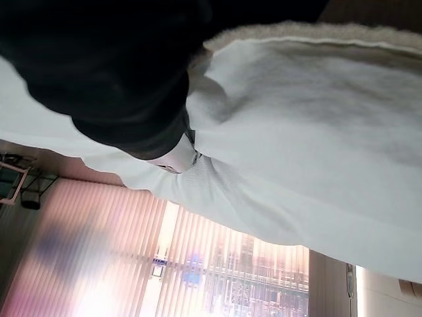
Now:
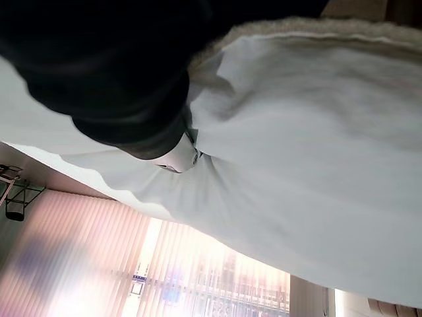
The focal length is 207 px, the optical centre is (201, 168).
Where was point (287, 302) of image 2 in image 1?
[305, 283]
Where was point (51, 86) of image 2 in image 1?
on the gripper
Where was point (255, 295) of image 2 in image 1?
[273, 276]
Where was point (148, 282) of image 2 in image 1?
[169, 265]
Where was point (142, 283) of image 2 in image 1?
[163, 266]
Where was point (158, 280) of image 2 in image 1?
[178, 263]
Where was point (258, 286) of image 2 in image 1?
[277, 268]
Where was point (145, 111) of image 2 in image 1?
on the gripper
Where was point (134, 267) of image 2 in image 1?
[154, 251]
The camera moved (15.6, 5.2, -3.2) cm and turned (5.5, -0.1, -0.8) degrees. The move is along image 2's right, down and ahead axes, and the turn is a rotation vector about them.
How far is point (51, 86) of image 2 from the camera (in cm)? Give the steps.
Match in image 1: it moves with the camera, so can't triangulate
Depth by eye ≈ 6.8 cm
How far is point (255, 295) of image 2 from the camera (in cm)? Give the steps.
Match in image 1: (273, 276)
Lens distortion: small
With the camera's turn undone = (273, 276) rotated by (-5.5, 0.1, 0.8) degrees = (276, 304)
Disparity in x = 276 - 255 = 21 px
Pixels from centre = 276 - 201 = 75 px
Depth = (focal length * move right - pixels from centre * move ahead) / disparity = (207 * 15.6 - 75 * (-3.2)) / 21 = (3229.2 - (-240)) / 21 = 3469.2 / 21 = 165.2 cm
